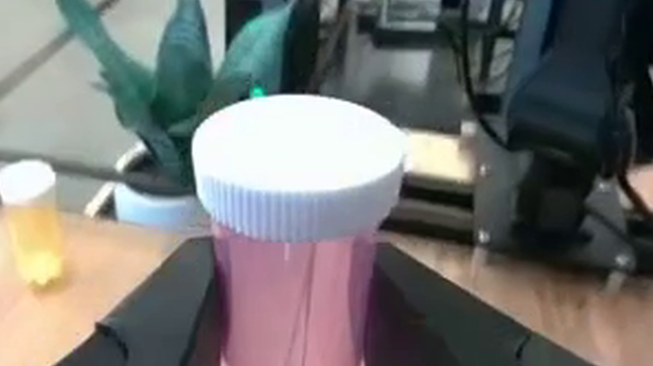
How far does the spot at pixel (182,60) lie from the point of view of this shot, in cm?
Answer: about 50.0cm
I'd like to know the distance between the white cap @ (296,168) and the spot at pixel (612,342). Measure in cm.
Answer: about 53.9cm
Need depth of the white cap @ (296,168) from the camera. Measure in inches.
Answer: about 3.5in
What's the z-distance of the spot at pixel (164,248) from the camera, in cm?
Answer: about 38.7cm
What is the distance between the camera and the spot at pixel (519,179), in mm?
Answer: about 661mm
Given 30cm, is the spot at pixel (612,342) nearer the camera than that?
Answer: no
